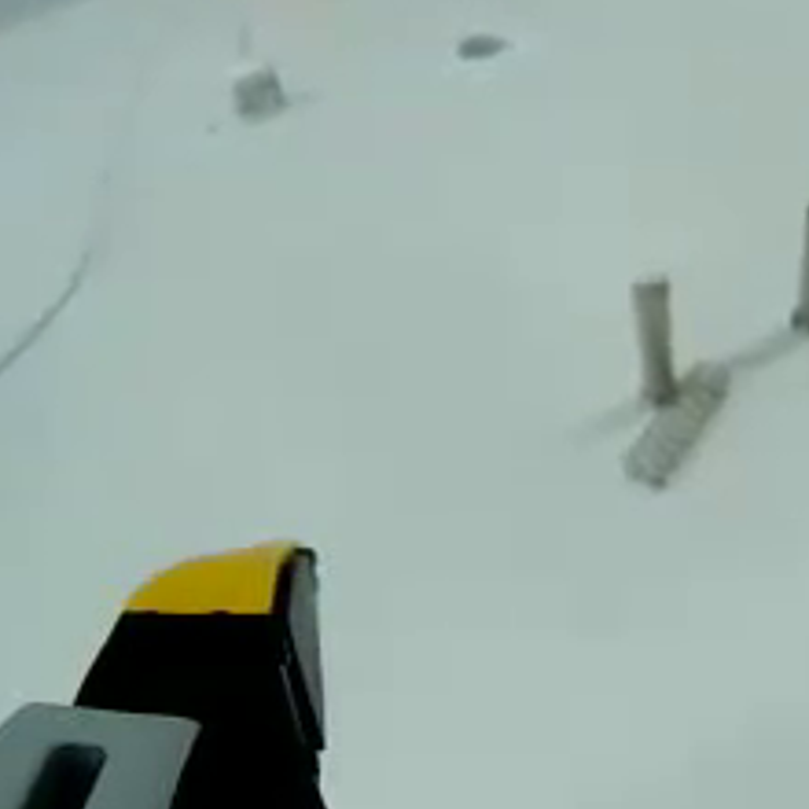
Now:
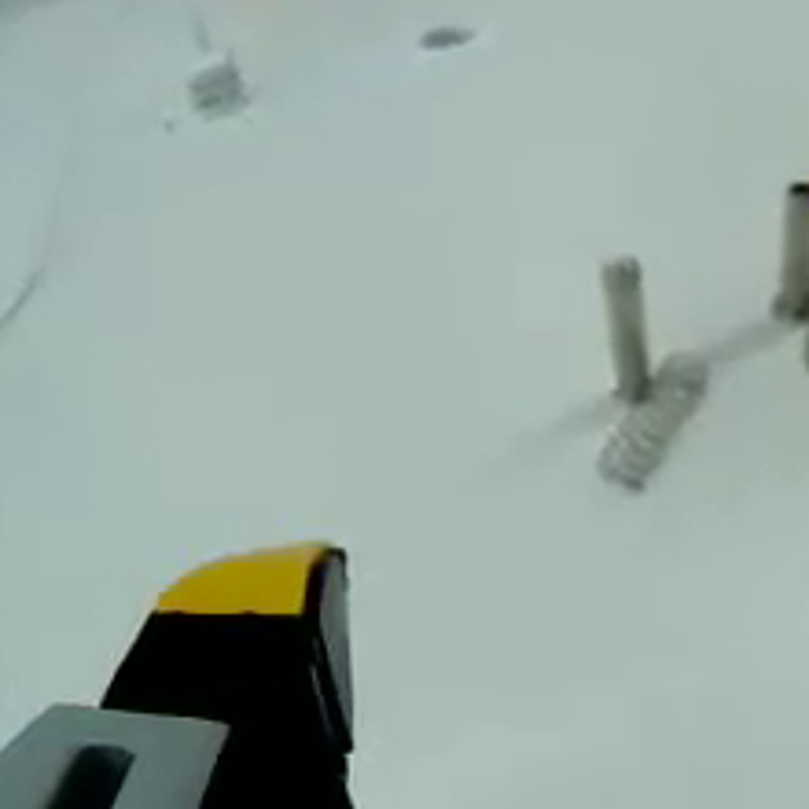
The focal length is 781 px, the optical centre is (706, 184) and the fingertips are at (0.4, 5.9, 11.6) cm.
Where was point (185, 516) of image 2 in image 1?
[218, 507]
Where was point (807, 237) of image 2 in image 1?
out of view
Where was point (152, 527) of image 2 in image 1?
[188, 511]
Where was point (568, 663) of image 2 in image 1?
[590, 651]
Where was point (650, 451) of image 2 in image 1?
[675, 453]
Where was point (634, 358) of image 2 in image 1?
[660, 366]
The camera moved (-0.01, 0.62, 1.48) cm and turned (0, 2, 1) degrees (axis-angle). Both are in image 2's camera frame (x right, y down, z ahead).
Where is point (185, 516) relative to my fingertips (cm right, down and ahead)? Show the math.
Match in image 1: (218, 507)
Lens distortion: too large to triangulate
Estimated depth ≈ 21.3 cm
Right of the camera ≈ -18.5 cm
Down from the camera ≈ 11.8 cm
From the fingertips = (right, down, depth) - fingertips = (-18.5, 11.8, 21.3) - (0.4, 5.9, 11.6) = (-18.9, 5.9, 9.7) cm
Is that point where the fingertips would close? no
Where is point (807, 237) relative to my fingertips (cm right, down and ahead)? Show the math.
Match in image 1: out of view, so can't triangulate
Estimated depth ≈ 28.0 cm
Right of the camera = (x - centre x) × depth / focal length = (807 - 706) × 28.0 / 781 = 3.6 cm
Down from the camera = (y - centre y) × depth / focal length = (237 - 184) × 28.0 / 781 = 1.9 cm
From the fingertips = (right, down, depth) - fingertips = (3.6, 1.9, 28.0) - (0.4, 5.9, 11.6) = (3.2, -4.0, 16.4) cm
Is that point where the fingertips would close? no
